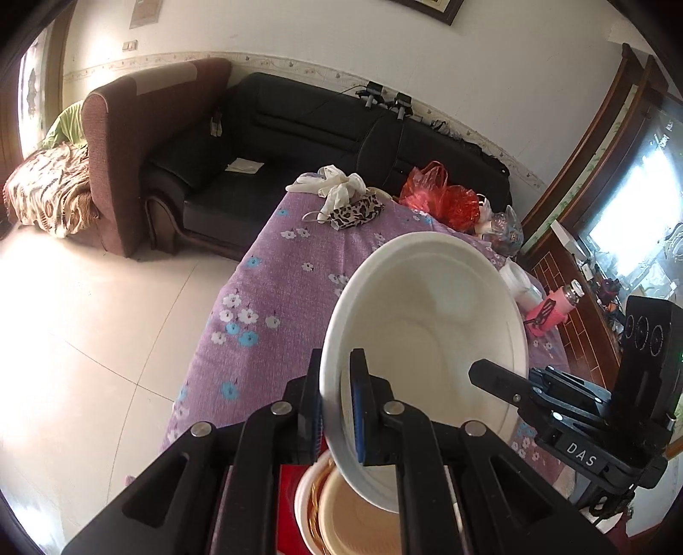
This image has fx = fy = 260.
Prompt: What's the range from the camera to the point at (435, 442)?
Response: 6.1 centimetres, roughly.

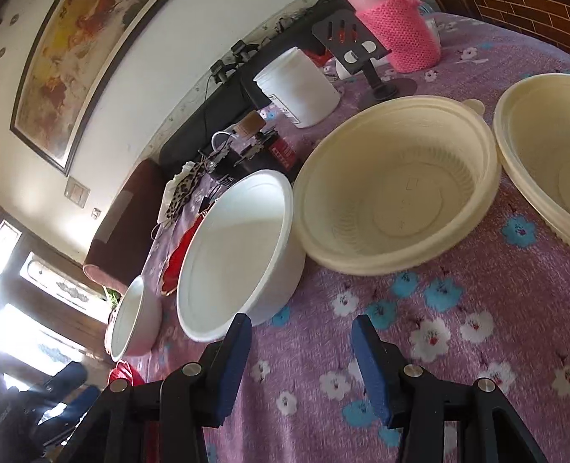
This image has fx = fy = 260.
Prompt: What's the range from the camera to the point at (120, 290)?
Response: 129.2 centimetres, roughly.

